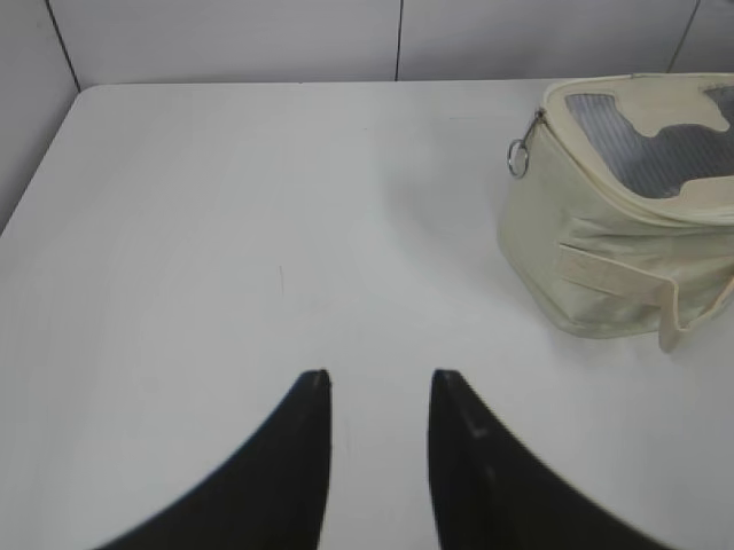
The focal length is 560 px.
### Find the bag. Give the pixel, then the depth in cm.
(595,228), 32.7 centimetres

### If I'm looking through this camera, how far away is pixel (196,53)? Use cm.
59.5 centimetres

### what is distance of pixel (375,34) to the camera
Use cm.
60.9 centimetres

